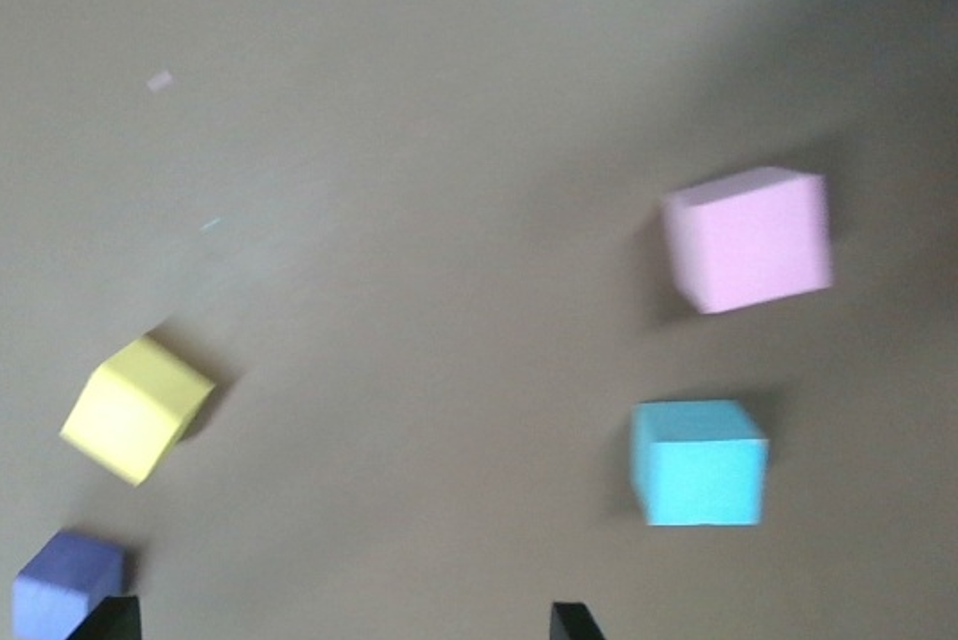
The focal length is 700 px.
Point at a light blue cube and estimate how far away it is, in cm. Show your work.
Position in the image: (697, 449)
Edges: (700, 402), (700, 524)
Size in pixels = 524 − 402 = 122 px
Actual size ≈ 7.8 cm
Distance = focal length × actual size ÷ size in pixels = 700 × 7.8 ÷ 122 = 44.8 cm
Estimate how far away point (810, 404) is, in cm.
45.1
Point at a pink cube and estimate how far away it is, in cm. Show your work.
Position in the image: (749, 242)
Edges: (672, 255), (826, 220)
Size in pixels = √((826 − 672)² + (255 − 220)²) = 158 px
Actual size ≈ 8.5 cm
Distance = focal length × actual size ÷ size in pixels = 700 × 8.5 ÷ 158 = 37.7 cm
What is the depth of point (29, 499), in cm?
56.3
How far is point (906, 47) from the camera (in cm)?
37.3
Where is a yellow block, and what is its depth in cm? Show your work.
Position in the image: (144, 395)
Edges: (97, 461), (171, 356)
Size in pixels = √((171 − 97)² + (461 − 356)²) = 128 px
Actual size ≈ 8.7 cm
Distance = focal length × actual size ÷ size in pixels = 700 × 8.7 ÷ 128 = 47.6 cm
